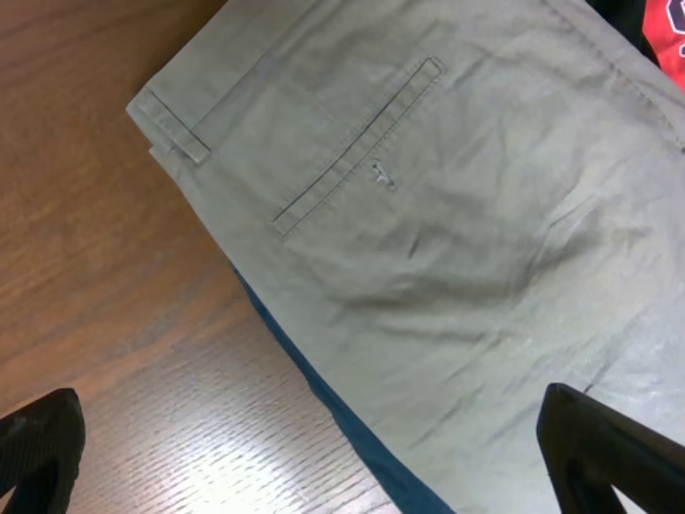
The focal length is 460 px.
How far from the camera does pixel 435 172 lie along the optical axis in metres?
0.28

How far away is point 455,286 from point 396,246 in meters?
0.04

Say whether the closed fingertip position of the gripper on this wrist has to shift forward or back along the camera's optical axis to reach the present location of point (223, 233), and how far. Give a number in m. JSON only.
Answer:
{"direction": "forward", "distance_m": 0.169}

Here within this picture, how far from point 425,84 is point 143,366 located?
24.5cm

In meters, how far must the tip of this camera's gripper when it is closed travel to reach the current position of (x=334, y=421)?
0.23

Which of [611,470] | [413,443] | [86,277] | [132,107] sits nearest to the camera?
[611,470]

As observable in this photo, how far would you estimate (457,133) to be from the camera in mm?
283

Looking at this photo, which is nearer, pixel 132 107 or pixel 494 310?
pixel 132 107

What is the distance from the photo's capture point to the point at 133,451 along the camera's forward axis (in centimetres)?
28.7

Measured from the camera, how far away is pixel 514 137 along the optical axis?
0.28 m

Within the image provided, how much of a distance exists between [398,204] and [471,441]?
162mm

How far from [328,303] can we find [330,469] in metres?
0.12

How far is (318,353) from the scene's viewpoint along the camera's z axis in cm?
27.9

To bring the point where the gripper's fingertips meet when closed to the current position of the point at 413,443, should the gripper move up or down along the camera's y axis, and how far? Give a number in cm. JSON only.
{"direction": "down", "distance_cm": 8.5}

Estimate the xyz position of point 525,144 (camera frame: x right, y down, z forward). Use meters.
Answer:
(0.110, -0.068, 0.286)

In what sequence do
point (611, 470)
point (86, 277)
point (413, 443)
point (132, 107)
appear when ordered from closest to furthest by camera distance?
point (611, 470) < point (132, 107) < point (86, 277) < point (413, 443)

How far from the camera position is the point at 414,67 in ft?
0.90

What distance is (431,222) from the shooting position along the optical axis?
0.944 feet

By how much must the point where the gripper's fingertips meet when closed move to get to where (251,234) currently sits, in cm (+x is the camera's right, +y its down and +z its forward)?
(-4.5, -4.7, 17.3)

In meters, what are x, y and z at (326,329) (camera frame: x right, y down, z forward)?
(-0.010, 0.043, 0.278)

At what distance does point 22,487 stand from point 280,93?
230 mm

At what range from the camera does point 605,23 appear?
0.29 m

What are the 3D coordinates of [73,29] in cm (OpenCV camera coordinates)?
(-16.2, -13.7, 26.4)

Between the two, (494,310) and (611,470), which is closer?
(611,470)

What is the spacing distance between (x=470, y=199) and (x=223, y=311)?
6.68 inches

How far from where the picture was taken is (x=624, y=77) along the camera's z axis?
28.3 centimetres

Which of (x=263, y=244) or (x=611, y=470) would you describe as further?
(x=263, y=244)
